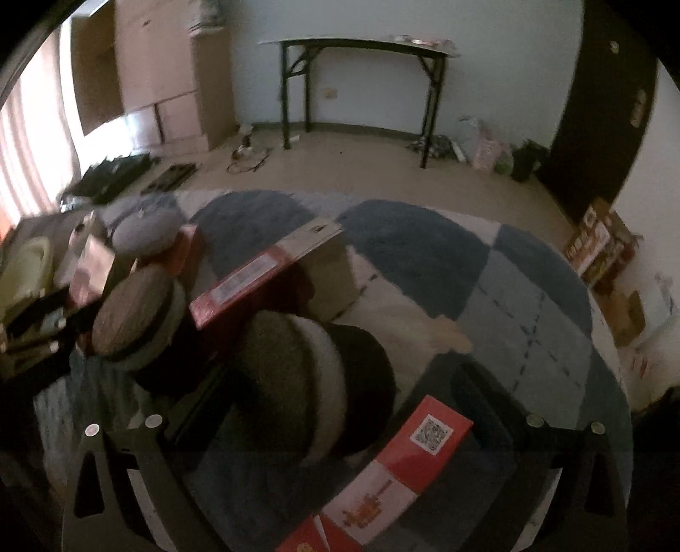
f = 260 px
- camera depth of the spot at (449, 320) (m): 0.171
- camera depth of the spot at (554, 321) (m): 0.165
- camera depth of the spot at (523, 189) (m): 1.380
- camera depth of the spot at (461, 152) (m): 1.468
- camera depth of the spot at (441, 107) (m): 1.351
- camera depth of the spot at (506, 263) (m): 0.202
